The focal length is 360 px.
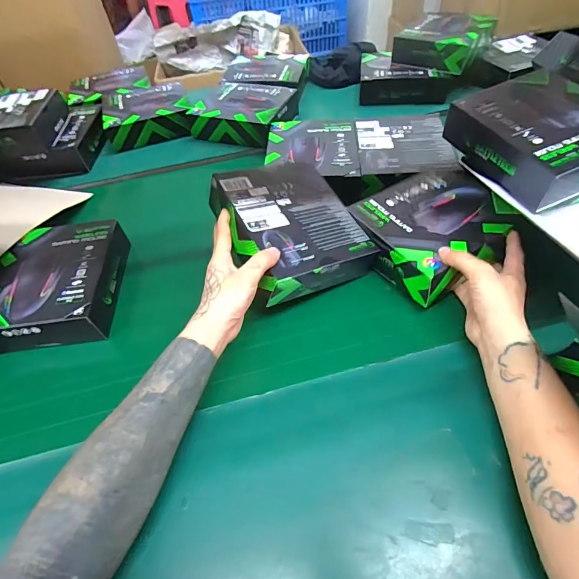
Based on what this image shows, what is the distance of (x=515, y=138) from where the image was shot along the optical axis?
43.1 centimetres

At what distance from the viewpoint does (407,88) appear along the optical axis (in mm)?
764

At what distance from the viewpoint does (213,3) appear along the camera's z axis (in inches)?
54.62

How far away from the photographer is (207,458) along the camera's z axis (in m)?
0.365

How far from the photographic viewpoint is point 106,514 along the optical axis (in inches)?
10.95

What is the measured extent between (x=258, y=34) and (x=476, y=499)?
1.537m

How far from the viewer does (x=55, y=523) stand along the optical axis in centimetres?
26.2

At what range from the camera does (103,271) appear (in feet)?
1.604

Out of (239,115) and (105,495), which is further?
(239,115)

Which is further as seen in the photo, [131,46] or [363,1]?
[131,46]

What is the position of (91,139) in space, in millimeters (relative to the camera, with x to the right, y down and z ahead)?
(-399, -302, 731)

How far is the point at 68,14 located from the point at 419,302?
163.8 cm

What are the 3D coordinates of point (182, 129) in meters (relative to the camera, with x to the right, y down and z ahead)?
(-0.227, -0.338, 0.763)

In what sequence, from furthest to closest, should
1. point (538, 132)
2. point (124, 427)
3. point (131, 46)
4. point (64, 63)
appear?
1. point (131, 46)
2. point (64, 63)
3. point (538, 132)
4. point (124, 427)

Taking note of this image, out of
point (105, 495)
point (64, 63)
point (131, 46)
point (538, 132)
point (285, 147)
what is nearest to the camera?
point (105, 495)

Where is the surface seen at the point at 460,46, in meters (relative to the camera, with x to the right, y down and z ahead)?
(0.333, -0.472, 0.703)

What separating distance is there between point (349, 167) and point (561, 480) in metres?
0.475

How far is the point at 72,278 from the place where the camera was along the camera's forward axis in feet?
1.550

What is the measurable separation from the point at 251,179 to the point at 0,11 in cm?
132.8

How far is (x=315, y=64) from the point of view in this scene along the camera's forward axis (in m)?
0.886

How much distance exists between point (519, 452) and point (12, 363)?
23.51 inches

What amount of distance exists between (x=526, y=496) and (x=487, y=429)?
67 mm

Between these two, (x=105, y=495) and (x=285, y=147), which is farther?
(x=285, y=147)
